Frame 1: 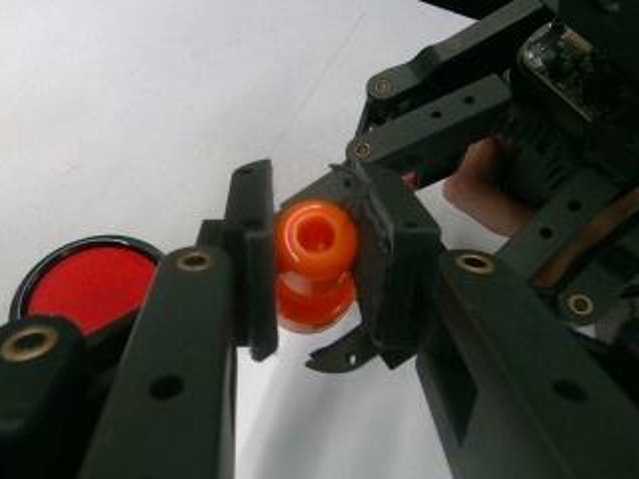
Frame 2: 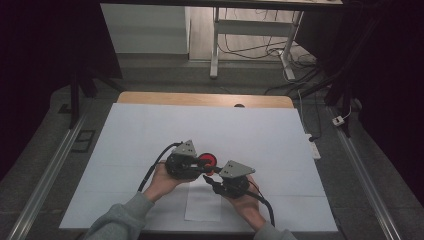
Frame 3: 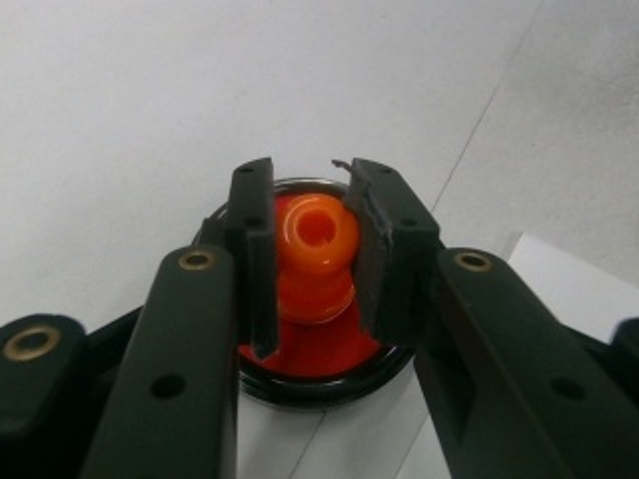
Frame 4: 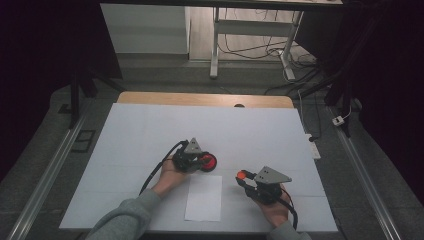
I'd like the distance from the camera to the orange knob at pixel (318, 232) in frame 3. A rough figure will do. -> Around 0.10 m
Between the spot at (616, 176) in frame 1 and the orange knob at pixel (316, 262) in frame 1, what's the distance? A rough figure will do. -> Around 0.08 m
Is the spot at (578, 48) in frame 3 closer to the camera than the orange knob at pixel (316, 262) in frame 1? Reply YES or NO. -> NO
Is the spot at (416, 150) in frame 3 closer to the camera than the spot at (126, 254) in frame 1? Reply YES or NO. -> YES
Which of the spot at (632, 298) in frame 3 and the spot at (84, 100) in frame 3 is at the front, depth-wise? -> The spot at (632, 298) in frame 3
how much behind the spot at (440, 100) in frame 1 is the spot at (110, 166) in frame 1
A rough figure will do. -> Around 0.09 m
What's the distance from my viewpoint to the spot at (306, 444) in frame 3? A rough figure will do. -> Around 0.11 m
